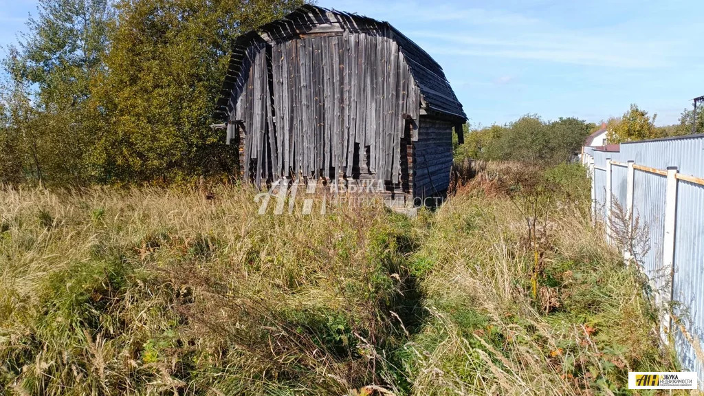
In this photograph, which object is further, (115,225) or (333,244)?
(115,225)

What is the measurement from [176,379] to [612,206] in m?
5.68

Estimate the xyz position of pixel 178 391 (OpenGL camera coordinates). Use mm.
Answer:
(-1517, -1692, -4016)

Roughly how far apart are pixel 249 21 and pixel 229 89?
4.23m

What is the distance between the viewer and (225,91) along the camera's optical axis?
11773 mm

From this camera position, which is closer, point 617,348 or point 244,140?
point 617,348

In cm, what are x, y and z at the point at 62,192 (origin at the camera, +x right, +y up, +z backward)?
(-728, 15, -1155)

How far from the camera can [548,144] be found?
2938 cm

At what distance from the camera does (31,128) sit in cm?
1228

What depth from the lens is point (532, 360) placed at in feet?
10.4

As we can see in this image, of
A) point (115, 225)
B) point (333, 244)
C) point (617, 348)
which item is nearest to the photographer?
point (617, 348)

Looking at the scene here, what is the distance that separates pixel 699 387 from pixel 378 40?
8819 millimetres

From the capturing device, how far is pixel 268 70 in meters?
11.2

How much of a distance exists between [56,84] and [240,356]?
21.9m

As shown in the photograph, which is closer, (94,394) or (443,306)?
(94,394)

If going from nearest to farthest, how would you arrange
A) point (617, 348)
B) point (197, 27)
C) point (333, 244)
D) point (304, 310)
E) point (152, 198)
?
point (617, 348), point (304, 310), point (333, 244), point (152, 198), point (197, 27)

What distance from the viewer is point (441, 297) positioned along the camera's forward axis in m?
5.50

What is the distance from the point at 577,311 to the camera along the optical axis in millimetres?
4609

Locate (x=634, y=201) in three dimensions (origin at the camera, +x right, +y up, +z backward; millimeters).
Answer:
(3209, -43, -5211)

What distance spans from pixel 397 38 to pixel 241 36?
368cm

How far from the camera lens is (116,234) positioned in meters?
7.01

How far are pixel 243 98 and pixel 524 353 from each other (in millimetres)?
9761

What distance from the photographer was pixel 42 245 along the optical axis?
20.5 ft
